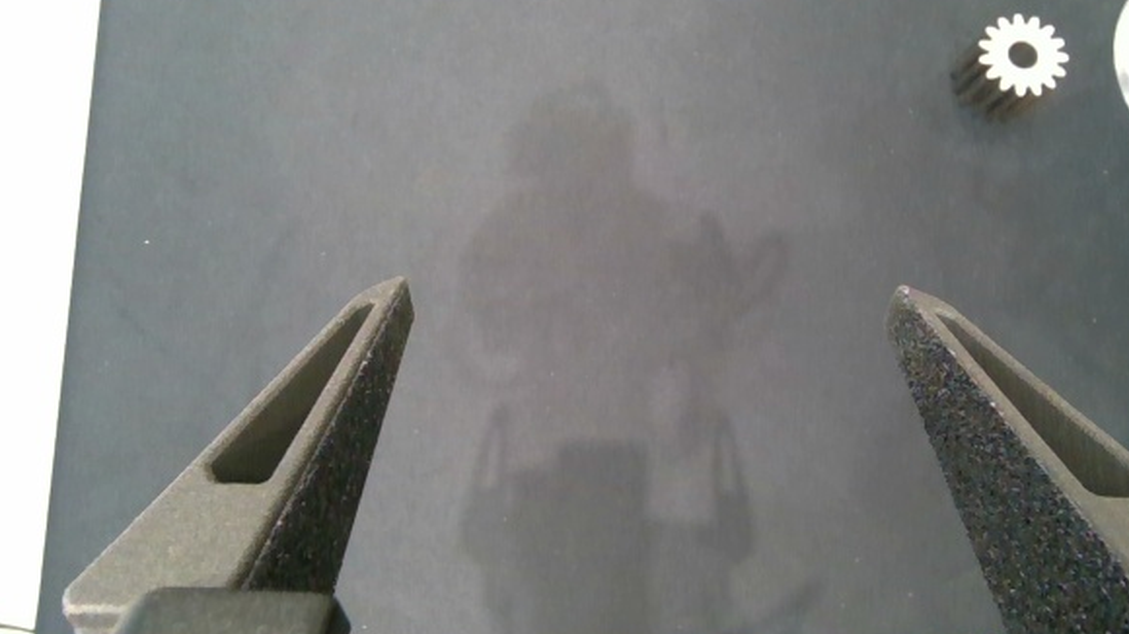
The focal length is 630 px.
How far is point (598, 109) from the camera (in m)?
0.32
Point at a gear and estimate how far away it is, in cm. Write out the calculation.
Pixel: (1007, 74)
Edges: (981, 41), (1043, 94)
Apparent size = sqrt((1043 - 981)^2 + (94 - 41)^2) = 82 px
Physical size: about 3.9 cm
Distance = focal length * physical size / apparent size = 630 * 3.9 / 82 = 30.0 cm
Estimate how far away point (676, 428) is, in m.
0.30
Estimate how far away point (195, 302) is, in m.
0.30
